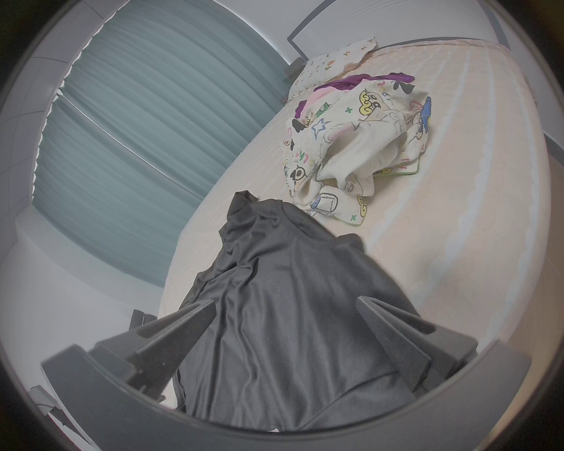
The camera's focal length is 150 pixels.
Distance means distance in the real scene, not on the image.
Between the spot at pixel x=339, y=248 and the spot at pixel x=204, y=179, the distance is 1.627 metres.
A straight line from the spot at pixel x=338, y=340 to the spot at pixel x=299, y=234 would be 0.145 metres long.
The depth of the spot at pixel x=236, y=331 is 0.198 metres.
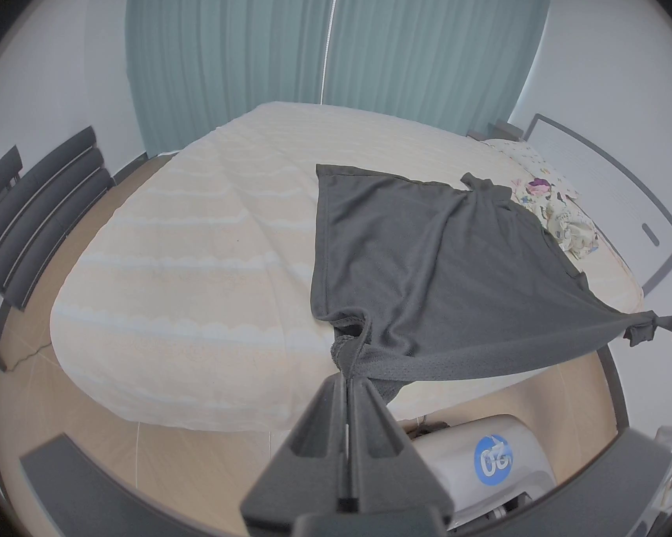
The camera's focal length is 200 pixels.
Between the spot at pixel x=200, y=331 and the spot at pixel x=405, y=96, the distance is 1.872 metres.
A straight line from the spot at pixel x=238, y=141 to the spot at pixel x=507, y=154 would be 1.627 metres long.
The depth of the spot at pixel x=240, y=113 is 1.313 metres.
